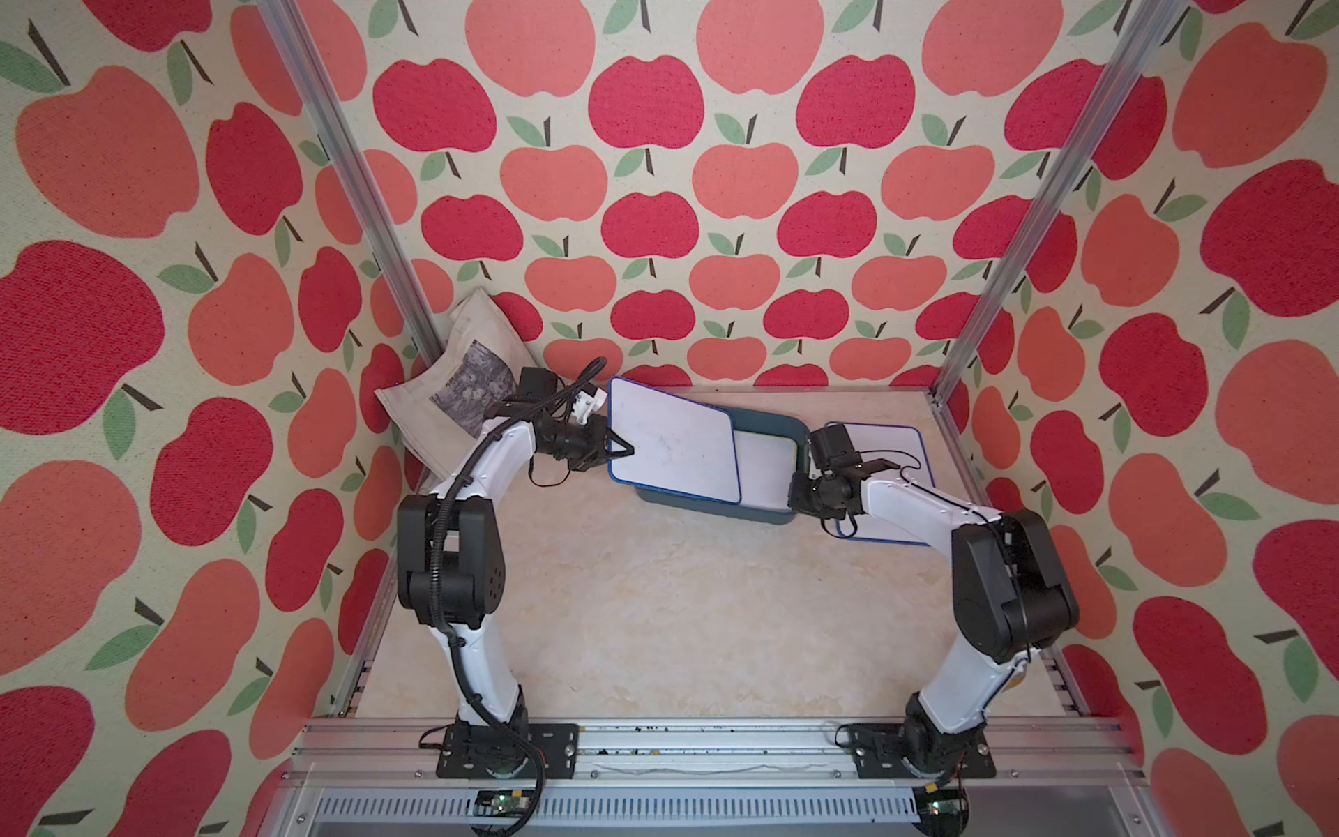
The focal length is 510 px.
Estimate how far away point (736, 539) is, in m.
0.98
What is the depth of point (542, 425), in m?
0.71
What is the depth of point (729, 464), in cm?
105.5
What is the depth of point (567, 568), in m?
0.94
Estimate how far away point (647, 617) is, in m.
0.89
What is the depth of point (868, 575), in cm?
93.5
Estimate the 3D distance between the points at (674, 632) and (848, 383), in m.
0.75
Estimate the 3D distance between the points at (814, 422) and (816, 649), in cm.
50.7
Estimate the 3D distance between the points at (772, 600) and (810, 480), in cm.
22.4
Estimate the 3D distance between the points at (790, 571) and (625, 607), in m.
0.31
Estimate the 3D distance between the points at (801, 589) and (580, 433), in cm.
48.7
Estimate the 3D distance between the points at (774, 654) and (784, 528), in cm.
23.6
